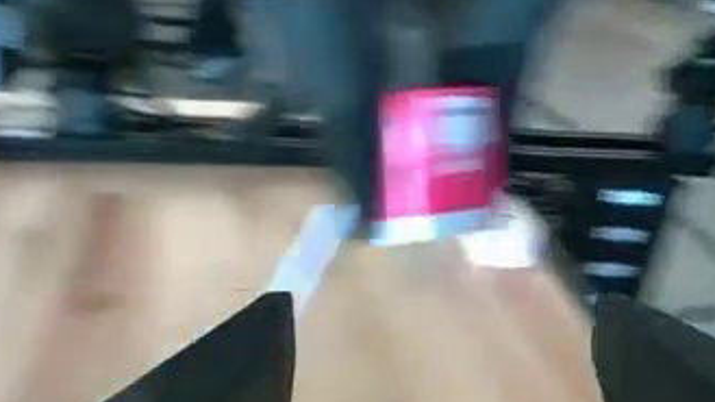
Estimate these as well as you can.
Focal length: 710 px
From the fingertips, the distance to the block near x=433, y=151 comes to 74 millimetres.
